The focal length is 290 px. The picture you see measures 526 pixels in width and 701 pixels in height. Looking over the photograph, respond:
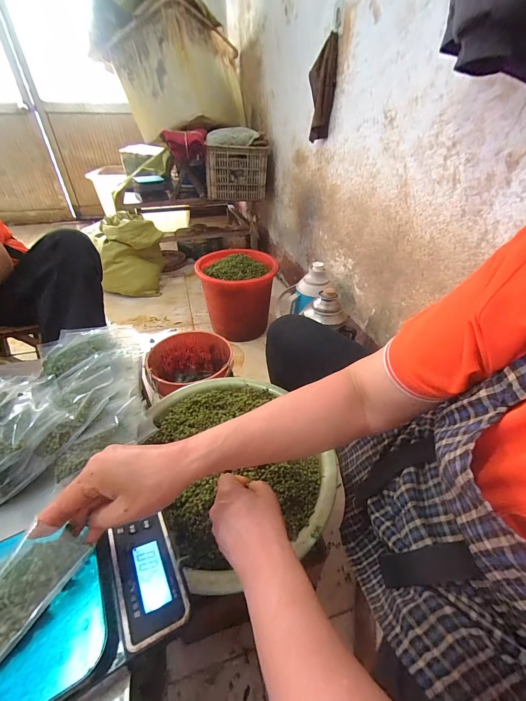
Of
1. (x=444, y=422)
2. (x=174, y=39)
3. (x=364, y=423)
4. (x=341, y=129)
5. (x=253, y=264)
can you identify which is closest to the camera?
(x=444, y=422)

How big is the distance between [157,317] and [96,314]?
2.583 ft

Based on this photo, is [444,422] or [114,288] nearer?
[444,422]

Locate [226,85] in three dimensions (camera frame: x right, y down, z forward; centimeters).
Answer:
(-25.7, -186.9, 207.0)

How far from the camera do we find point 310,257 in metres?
1.47

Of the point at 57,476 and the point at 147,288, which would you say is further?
the point at 147,288

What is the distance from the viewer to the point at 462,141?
25.40 inches

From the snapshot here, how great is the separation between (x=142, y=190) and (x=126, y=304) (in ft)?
2.35

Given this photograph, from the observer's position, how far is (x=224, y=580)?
38.7cm

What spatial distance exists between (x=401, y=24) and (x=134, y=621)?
1.33 metres

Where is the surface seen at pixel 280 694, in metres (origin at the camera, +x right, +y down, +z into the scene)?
(0.013, 0.241, 0.205)

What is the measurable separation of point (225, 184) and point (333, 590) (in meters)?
1.93

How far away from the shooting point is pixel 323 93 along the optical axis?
106.6 cm

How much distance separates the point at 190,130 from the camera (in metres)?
1.63

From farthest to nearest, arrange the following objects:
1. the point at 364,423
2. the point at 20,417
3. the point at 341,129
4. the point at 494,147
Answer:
1. the point at 341,129
2. the point at 494,147
3. the point at 20,417
4. the point at 364,423

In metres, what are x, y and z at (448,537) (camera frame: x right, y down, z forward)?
(0.206, 0.208, 0.326)

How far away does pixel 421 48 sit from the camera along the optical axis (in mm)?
702

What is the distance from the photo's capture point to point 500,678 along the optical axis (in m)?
0.26

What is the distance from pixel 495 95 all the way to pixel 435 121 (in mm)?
148

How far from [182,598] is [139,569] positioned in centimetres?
5.3

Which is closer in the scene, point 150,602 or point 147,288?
point 150,602

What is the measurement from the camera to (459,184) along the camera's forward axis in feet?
2.19

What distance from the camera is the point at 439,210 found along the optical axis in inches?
28.54
